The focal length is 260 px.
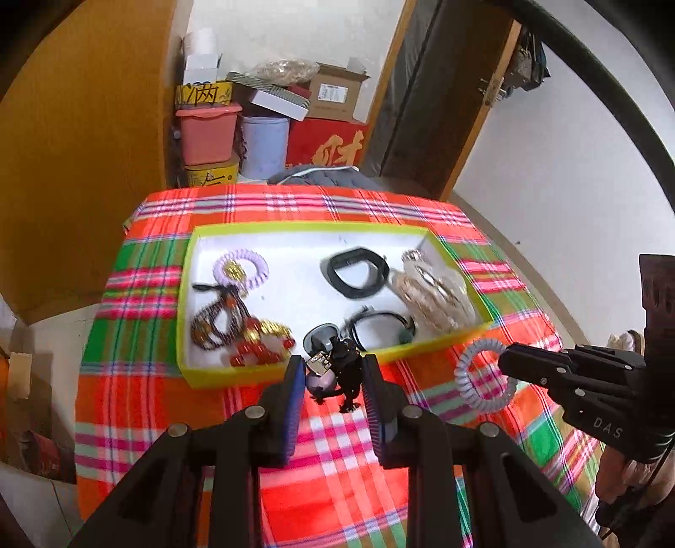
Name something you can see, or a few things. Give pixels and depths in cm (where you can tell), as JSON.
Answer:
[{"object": "black clip", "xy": [348, 375], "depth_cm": 12.2}, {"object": "matching lilac coil", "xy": [241, 267], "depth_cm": 23.8}, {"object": "thick black band", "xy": [355, 271]}]

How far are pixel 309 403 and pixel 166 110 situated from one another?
738 mm

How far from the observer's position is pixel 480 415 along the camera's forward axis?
192 mm

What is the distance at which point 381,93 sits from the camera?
1048mm

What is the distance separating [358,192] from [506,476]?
0.423 meters

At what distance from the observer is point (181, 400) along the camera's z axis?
0.491 ft

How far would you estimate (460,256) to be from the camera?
35.9cm

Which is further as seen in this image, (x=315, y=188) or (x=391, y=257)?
(x=315, y=188)

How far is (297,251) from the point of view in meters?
0.273

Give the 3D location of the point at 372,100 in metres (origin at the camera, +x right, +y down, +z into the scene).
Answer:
(0.197, -1.009, 1.061)

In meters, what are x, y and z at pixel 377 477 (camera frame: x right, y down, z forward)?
(0.030, 0.128, 0.147)

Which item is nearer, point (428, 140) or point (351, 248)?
point (351, 248)

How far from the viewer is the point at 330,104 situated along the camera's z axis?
0.888 meters

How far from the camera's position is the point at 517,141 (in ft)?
4.031

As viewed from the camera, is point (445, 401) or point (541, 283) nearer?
point (445, 401)

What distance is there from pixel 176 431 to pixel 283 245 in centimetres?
22.8

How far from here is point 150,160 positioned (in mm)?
451

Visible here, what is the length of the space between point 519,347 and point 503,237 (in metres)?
1.865
